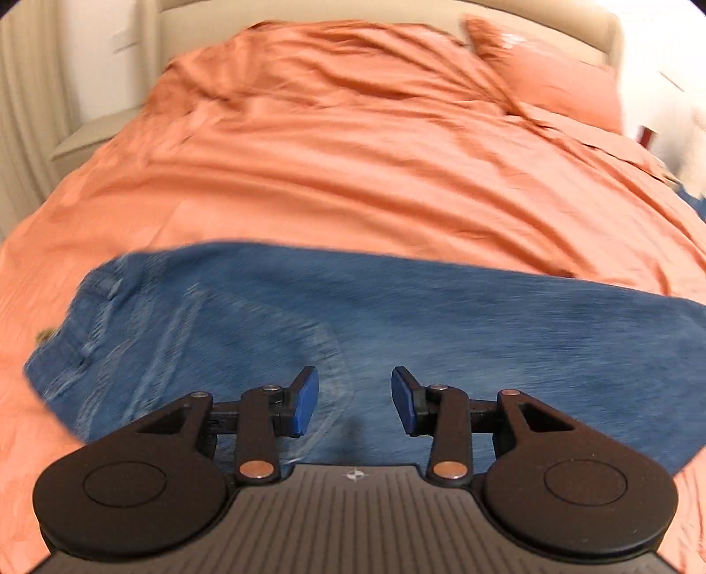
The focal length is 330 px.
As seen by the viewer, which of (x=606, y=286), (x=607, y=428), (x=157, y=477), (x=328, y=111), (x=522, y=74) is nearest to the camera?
(x=157, y=477)

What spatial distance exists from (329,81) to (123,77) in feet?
3.429

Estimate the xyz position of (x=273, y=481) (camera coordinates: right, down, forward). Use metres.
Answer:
(-0.016, 0.038, 0.059)

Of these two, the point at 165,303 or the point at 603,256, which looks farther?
the point at 603,256

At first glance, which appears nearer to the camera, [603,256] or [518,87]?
[603,256]

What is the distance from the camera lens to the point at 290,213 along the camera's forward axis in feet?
1.164

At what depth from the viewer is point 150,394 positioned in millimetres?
189

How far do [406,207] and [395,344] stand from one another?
19.0 centimetres

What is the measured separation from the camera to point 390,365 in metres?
0.245

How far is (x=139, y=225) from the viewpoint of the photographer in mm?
323

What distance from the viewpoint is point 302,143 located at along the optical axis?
49.0cm

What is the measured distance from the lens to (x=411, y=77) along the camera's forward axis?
2.233 feet

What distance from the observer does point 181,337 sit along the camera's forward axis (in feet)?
0.723

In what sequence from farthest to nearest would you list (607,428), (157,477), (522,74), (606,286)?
(522,74), (606,286), (607,428), (157,477)

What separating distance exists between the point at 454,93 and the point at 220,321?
31.44 inches

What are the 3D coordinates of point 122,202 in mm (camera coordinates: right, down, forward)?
(-311, -126, 351)

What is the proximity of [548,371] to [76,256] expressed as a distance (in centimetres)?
51.9

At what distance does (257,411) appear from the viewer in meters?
0.086

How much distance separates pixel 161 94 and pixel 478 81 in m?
0.874

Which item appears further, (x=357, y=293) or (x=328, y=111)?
(x=328, y=111)

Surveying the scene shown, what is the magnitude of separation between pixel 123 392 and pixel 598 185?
82.8 cm

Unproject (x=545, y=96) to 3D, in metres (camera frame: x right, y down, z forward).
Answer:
(0.626, -0.649, 0.784)

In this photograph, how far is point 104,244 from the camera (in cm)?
30.2
